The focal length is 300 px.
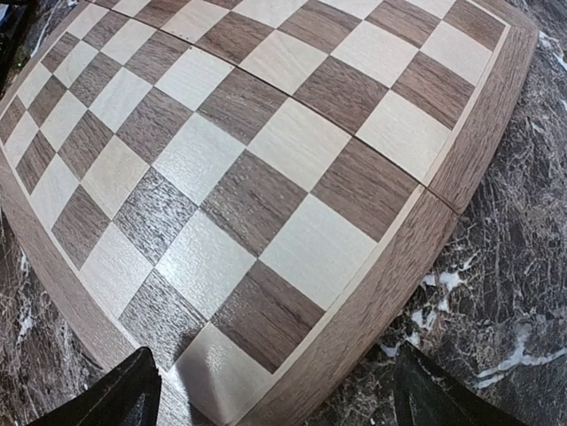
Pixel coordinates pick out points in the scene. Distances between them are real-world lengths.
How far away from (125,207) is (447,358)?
0.517 feet

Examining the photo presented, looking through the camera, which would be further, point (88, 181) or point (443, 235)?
point (88, 181)

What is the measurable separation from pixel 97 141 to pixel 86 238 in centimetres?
4.7

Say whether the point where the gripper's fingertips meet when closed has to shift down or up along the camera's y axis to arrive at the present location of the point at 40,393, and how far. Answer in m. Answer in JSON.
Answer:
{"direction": "down", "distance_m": 0.066}

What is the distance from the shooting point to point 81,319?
11.2 cm

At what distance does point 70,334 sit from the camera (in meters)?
0.138

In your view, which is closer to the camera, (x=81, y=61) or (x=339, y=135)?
(x=339, y=135)

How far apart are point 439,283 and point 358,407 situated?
2.61 inches

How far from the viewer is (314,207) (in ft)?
0.355

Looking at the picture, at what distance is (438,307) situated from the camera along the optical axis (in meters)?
0.117

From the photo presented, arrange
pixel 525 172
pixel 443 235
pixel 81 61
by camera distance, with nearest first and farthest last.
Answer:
pixel 443 235 → pixel 525 172 → pixel 81 61

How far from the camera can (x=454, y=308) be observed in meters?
0.116

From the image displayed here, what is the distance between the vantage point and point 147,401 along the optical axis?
0.270 ft

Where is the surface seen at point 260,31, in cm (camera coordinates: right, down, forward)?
(-0.7, -8.7, 12.8)

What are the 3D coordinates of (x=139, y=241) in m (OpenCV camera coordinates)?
(-0.055, 0.011, 0.115)

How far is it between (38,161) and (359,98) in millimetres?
171

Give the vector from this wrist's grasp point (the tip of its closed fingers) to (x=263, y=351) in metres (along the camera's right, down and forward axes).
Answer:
(-0.005, -0.003, 0.007)

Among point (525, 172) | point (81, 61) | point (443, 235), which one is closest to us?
point (443, 235)

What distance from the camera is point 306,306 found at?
0.102 m

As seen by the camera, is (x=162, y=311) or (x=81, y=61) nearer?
(x=162, y=311)

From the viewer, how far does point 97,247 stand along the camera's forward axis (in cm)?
11.7

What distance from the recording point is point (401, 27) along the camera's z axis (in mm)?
119

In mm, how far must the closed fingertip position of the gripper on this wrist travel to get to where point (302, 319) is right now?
19

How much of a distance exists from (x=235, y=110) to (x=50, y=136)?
0.113 metres

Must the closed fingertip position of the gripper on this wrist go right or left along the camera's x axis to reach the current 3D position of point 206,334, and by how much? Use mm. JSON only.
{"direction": "left", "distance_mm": 26}

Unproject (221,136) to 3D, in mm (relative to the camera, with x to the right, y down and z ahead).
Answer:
(-22, -31, 119)

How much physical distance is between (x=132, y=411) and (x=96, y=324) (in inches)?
1.96
